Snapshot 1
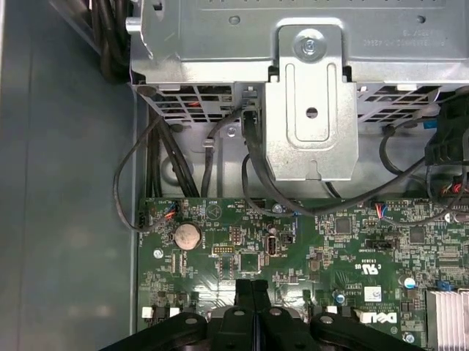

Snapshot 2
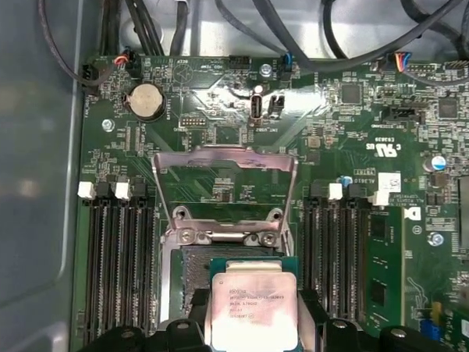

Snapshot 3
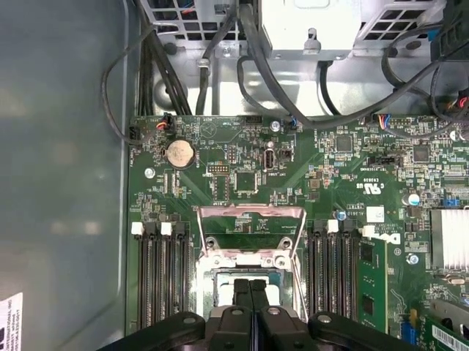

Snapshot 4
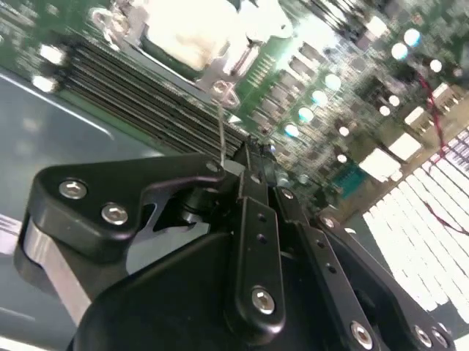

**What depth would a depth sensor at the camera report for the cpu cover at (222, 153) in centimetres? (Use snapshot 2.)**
~18.3 centimetres

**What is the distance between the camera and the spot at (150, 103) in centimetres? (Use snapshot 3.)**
~23.7 centimetres

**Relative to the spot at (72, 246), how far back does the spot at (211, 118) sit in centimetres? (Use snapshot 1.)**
~8.6 centimetres

